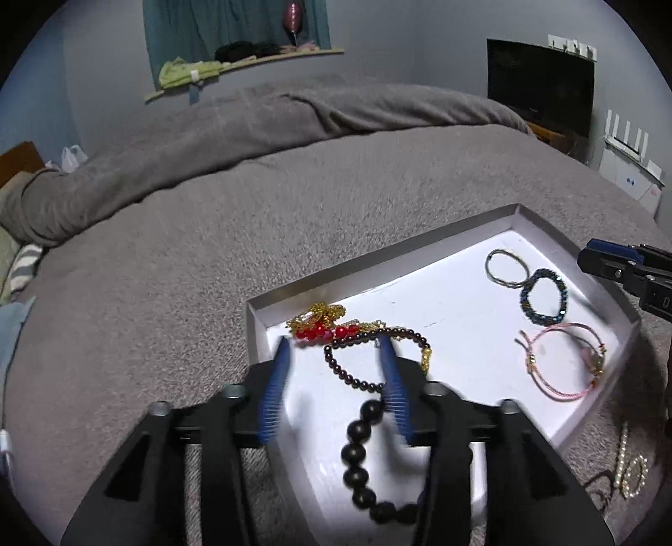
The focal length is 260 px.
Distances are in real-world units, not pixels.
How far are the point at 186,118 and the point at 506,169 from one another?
1.01 metres

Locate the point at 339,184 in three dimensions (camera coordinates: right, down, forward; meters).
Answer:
(0.004, -0.137, 0.365)

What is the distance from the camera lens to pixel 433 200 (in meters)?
0.31

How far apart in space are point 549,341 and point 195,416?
0.768 ft

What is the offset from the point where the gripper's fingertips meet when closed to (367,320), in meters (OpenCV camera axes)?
(0.025, -0.002, 0.067)

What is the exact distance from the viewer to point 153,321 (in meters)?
0.22

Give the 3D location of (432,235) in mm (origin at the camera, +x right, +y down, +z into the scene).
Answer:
(83, -36, 210)

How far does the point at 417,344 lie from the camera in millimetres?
176

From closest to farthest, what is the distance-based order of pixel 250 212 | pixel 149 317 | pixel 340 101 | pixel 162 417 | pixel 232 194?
1. pixel 162 417
2. pixel 149 317
3. pixel 250 212
4. pixel 232 194
5. pixel 340 101

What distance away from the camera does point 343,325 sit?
0.19 metres

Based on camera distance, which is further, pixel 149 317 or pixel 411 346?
pixel 149 317

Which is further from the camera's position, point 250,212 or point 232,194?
point 232,194

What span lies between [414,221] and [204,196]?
1.181 ft

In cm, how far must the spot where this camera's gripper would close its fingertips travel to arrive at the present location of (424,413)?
6.7

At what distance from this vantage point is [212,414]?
0.218 ft

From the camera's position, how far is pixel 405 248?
0.21 metres

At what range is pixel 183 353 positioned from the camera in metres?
0.19

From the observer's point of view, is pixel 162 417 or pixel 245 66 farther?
pixel 245 66

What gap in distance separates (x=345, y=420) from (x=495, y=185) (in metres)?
0.38

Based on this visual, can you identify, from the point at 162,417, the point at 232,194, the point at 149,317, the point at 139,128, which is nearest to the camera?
the point at 162,417

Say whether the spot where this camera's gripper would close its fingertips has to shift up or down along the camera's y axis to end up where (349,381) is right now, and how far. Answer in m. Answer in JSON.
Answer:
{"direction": "down", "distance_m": 0.035}

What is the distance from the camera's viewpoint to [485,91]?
1213mm

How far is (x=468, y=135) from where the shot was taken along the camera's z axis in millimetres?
514

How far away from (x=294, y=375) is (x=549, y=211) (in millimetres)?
389

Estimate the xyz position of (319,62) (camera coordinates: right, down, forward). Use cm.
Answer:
(-13.7, -174.9, 156.0)

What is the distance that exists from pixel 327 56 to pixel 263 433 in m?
2.37

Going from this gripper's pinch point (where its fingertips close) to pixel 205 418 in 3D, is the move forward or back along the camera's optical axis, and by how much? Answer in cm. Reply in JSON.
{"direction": "back", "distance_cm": 6.6}
